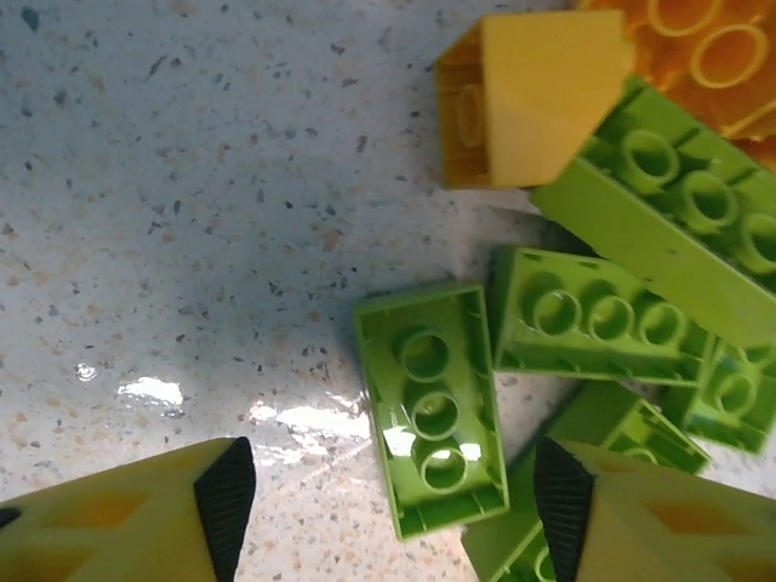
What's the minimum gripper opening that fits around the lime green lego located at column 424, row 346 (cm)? Approximately 3 cm.
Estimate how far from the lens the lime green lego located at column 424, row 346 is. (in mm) Approximately 119 mm.
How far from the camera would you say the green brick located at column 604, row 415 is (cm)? Approximately 12 cm.
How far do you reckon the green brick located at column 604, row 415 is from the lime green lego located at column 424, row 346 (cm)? Approximately 5 cm.
